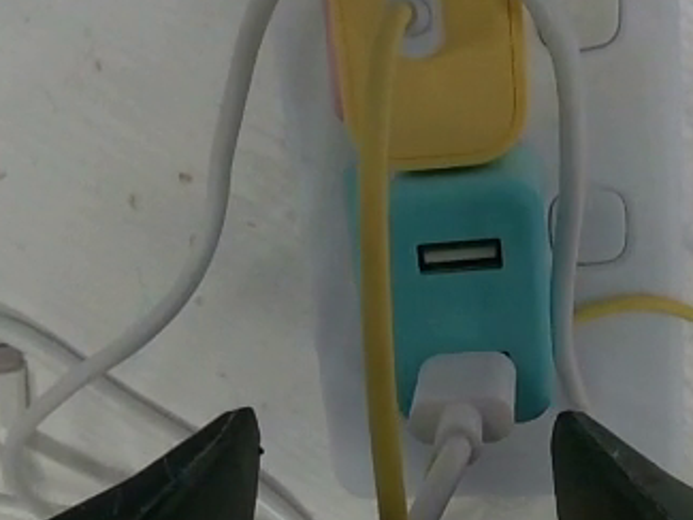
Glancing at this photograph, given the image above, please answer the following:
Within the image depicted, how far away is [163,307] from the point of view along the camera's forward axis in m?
0.223

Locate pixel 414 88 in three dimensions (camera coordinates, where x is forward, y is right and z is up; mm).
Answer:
(131, 11, 26)

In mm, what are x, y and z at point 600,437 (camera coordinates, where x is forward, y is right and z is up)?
(123, 38, -27)

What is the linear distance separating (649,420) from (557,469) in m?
0.042

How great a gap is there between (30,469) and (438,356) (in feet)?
0.531

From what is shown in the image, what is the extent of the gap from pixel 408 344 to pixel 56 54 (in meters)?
0.131

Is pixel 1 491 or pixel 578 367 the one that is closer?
pixel 578 367

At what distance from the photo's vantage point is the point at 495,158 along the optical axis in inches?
5.25

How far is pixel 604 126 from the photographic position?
0.160 metres

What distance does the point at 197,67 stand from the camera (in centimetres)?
20.6

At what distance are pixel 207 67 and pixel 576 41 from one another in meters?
0.091

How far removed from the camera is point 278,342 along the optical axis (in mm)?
218

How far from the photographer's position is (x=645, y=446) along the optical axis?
172mm

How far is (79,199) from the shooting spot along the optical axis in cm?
22.1

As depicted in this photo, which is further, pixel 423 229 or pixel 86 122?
pixel 86 122

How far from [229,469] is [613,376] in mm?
86

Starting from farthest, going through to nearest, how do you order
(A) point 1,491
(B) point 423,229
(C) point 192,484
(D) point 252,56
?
(A) point 1,491 → (D) point 252,56 → (B) point 423,229 → (C) point 192,484

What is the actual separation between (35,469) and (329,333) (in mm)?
113

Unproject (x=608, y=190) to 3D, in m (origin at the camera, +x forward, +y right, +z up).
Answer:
(0.163, 0.051, 0.014)

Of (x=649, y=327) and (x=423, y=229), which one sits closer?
(x=423, y=229)

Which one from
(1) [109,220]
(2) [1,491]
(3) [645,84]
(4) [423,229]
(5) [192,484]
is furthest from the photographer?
(2) [1,491]

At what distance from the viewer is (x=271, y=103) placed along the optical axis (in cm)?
20.4

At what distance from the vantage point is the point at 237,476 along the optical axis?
132 millimetres
